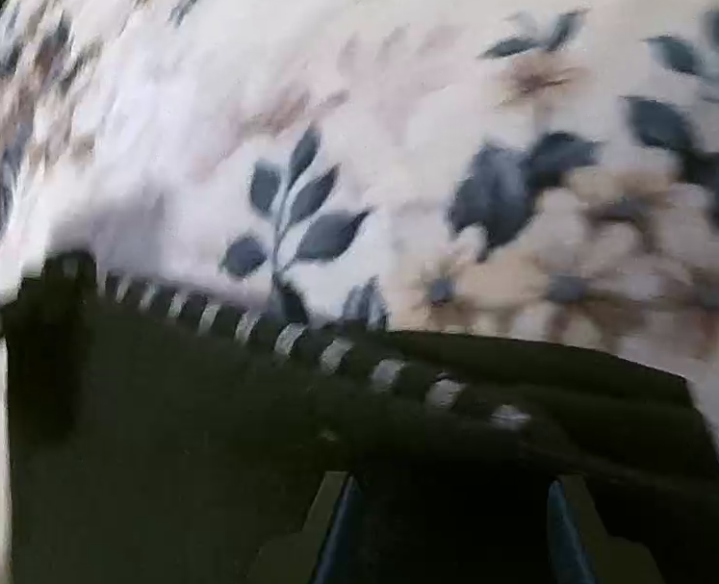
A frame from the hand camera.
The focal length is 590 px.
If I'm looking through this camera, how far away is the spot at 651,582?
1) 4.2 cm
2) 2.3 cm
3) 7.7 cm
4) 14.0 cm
3) 7.7 cm

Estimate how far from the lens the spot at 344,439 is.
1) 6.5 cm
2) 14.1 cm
2) 14.1 cm

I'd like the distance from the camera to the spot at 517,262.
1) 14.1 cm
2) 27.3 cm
1) 14.1 cm

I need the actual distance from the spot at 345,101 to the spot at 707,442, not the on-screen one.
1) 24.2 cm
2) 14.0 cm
2) 14.0 cm

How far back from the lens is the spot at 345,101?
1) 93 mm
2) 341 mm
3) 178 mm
3) 178 mm

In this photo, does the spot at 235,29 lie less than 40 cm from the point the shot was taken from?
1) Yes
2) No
1) Yes

